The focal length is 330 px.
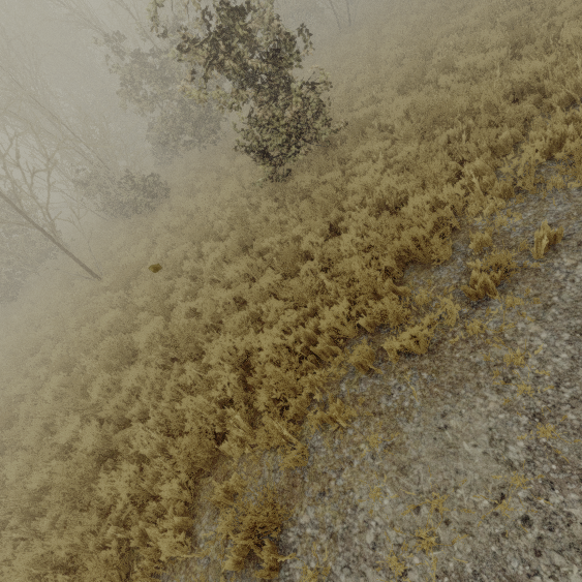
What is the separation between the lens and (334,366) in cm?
457

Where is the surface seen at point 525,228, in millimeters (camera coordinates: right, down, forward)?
(3140, -827, 4458)

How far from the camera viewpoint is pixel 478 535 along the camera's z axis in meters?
2.69

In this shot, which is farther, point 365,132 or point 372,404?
point 365,132

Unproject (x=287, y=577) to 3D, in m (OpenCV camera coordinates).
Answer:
(-0.03, 2.78, 3.17)

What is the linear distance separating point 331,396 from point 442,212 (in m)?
3.23

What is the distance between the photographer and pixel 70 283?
14216mm

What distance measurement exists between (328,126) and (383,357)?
6.52m

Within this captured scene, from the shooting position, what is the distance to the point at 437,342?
4008 mm

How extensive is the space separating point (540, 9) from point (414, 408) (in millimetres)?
10530

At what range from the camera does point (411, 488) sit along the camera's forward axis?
3.14 meters

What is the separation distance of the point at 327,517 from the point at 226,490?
1.34 metres

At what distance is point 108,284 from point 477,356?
11.2 m

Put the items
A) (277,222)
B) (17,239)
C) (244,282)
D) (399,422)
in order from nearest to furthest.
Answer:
1. (399,422)
2. (244,282)
3. (277,222)
4. (17,239)

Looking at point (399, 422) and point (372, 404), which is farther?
point (372, 404)

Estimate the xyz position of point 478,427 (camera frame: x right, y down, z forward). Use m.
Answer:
(1.82, 1.33, 3.20)

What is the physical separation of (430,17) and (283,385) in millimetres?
15639

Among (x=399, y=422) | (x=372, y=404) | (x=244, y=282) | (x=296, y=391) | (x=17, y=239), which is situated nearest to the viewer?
(x=399, y=422)

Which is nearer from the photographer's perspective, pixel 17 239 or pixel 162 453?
pixel 162 453

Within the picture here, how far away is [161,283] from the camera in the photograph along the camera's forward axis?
9212 mm

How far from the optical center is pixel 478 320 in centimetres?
372

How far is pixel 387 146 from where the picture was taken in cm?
769

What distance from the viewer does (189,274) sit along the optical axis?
881 cm
